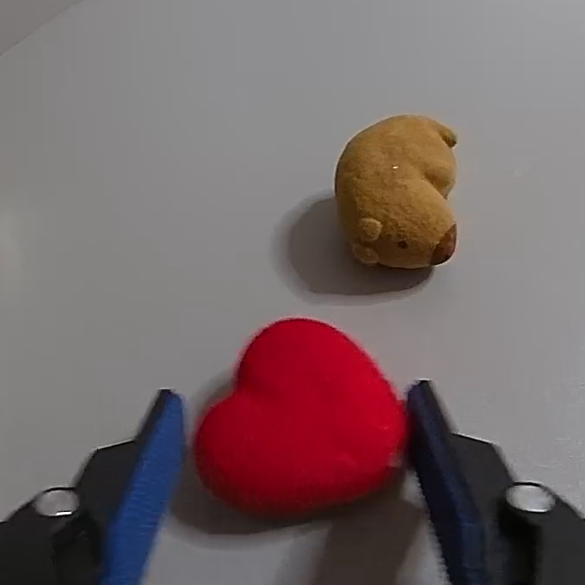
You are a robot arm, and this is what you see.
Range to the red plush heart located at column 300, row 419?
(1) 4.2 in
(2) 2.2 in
(1) 4.2 in
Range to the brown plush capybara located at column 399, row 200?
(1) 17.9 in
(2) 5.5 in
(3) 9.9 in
(2) 5.5 in
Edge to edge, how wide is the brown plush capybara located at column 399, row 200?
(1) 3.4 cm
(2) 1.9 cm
(1) 3.4 cm
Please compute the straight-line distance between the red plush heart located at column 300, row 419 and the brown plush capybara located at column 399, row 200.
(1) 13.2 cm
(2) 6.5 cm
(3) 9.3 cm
(2) 6.5 cm
